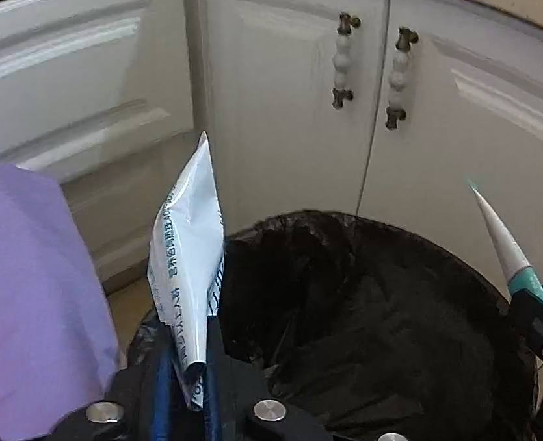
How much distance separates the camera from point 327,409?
0.326 m

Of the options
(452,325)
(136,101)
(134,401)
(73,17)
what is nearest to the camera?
(134,401)

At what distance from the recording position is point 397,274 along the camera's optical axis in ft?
1.076

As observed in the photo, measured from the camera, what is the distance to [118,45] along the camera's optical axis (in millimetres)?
532

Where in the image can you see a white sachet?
[190, 254]

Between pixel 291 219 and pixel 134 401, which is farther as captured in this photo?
pixel 291 219

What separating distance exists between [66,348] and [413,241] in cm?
27.1

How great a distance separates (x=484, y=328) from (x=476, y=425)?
75 millimetres

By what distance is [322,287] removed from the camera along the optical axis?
349 millimetres

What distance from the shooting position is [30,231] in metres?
0.210

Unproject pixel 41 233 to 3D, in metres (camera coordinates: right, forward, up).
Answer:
(-0.145, 0.223, -0.008)

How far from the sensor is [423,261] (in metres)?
0.317

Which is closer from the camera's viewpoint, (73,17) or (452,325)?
(452,325)

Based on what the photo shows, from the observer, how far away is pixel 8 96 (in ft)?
1.460

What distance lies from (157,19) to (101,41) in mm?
98

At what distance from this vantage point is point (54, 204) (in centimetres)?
31.2

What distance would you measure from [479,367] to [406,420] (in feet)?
0.261

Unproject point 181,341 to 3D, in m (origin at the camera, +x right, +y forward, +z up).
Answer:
(-0.023, 0.100, -0.032)
